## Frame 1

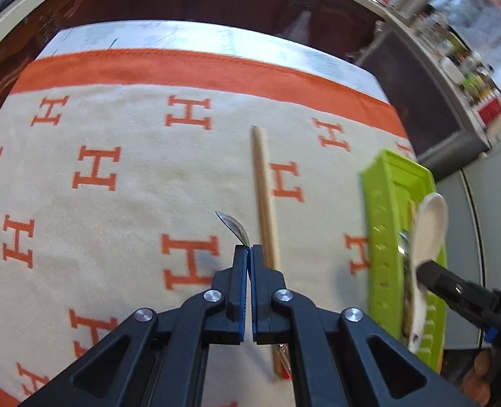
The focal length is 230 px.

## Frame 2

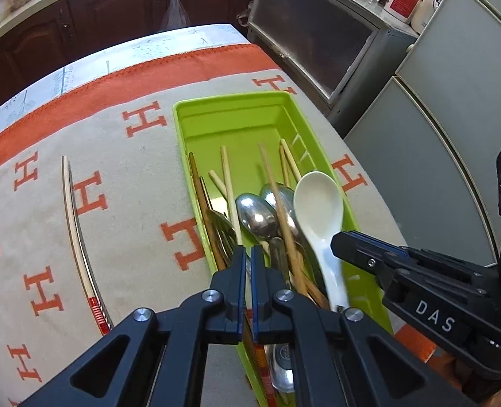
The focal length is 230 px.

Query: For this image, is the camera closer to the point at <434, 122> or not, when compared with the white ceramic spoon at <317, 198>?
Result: No.
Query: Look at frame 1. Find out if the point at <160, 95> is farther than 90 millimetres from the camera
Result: Yes.
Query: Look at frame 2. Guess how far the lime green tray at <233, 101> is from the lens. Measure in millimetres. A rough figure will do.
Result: Depth: 197 millimetres.
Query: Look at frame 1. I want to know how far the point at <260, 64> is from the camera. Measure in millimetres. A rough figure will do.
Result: About 271 millimetres from the camera.
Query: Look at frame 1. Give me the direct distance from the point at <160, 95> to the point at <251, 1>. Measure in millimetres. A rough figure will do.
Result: They're about 704 millimetres apart.
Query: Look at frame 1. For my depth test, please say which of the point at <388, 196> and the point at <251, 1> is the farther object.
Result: The point at <251, 1> lies farther out.
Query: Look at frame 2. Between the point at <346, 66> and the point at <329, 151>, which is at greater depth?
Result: My answer is the point at <346, 66>.
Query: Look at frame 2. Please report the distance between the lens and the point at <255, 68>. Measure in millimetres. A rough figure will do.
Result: 282 millimetres or so.
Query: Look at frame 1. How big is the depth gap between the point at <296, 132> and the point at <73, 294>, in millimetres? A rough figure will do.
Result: Roughly 118 millimetres.
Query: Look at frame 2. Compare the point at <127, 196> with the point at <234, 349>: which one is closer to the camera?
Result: The point at <234, 349>, it seems.
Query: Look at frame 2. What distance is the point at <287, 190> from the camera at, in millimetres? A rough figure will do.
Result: The depth is 203 millimetres.
